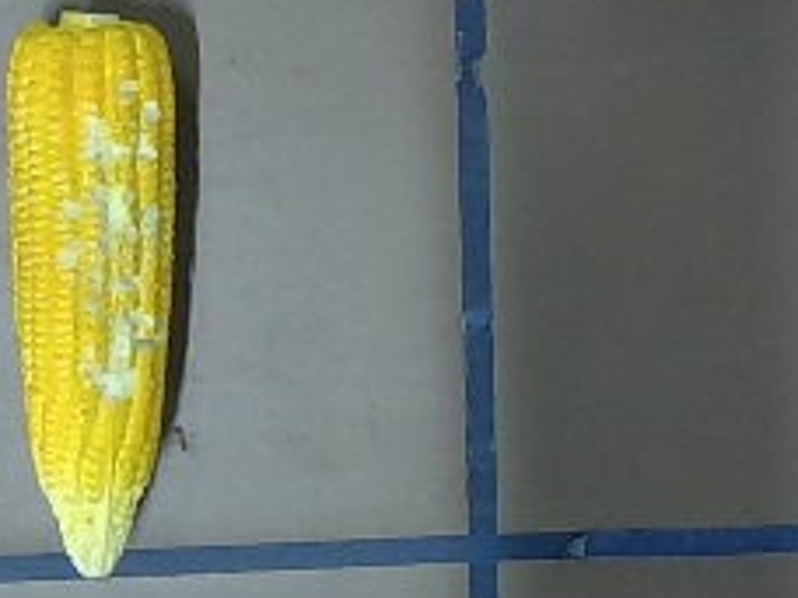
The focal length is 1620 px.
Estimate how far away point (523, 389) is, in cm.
54.7
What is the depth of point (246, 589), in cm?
55.8
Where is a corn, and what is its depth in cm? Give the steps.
Pixel: (85, 82)
Edge pixels: (91, 15), (91, 575)
Apparent size = 575 - 15 = 560 px
Actual size ~ 18.1 cm
Distance from the camera = focal length * actual size / apparent size = 1620 * 18.1 / 560 = 52.4 cm
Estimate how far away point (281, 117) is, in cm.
53.0
